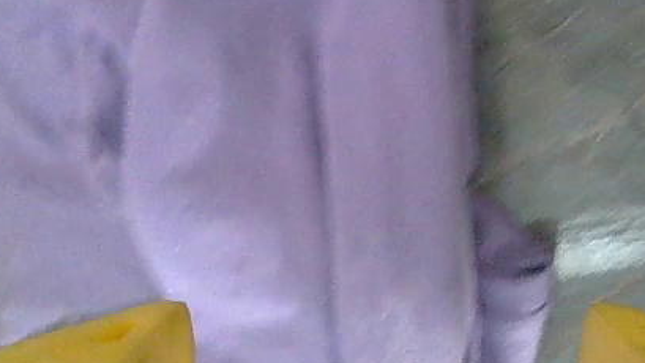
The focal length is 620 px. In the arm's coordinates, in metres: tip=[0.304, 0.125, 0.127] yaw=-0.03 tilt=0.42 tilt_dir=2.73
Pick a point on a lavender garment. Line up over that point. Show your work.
Lavender garment: at (268, 90)
Spot straight below the gripper: (524, 115)
Error right in the image ≈ -0.071 m
Error up in the image ≈ 0.009 m
Image right, in the arm's axes = (cos(yaw), sin(yaw)) = (cos(-0.03), sin(-0.03)) = (1.000, -0.030)
Image up, in the arm's axes = (-sin(yaw), cos(yaw)) = (0.030, 1.000)
Move = error right × image right + error up × image up = -0.071 × (1.000, -0.030) + 0.009 × (0.030, 1.000) = (-0.071, 0.011) m
Goal = tip + move = (0.304, 0.125) + (-0.071, 0.011) = (0.233, 0.136) m
Distance to move = √((-0.071)² + 0.011²) = 0.072 m
Already lined up (within 0.02 m)? 0.072 ≥ 0.02, so no
